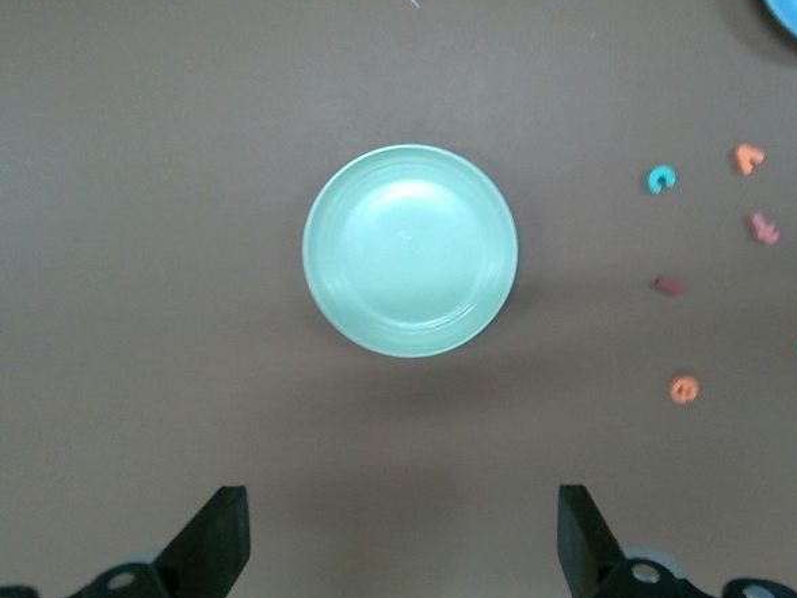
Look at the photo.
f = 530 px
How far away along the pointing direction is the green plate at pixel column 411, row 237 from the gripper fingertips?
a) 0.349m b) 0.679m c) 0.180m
a
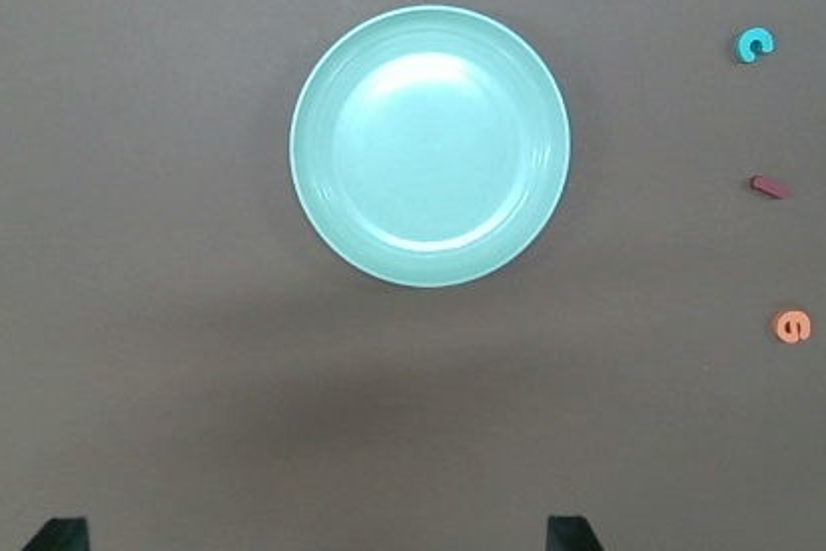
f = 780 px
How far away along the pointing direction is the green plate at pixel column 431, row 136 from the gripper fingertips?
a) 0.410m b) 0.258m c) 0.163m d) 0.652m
a
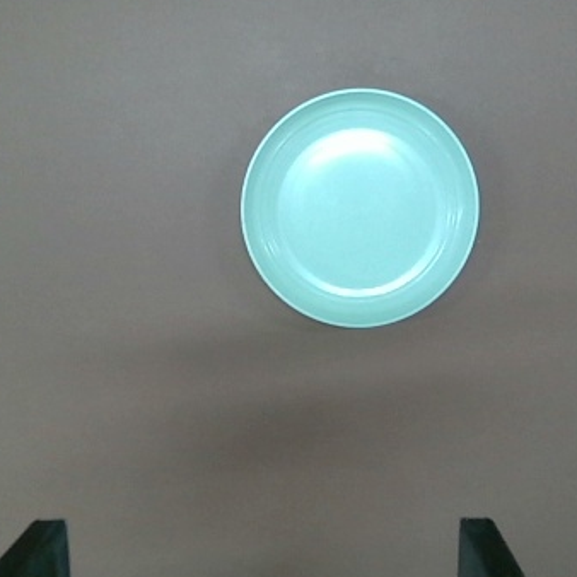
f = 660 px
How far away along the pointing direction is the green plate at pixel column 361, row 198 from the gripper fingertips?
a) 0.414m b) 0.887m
a
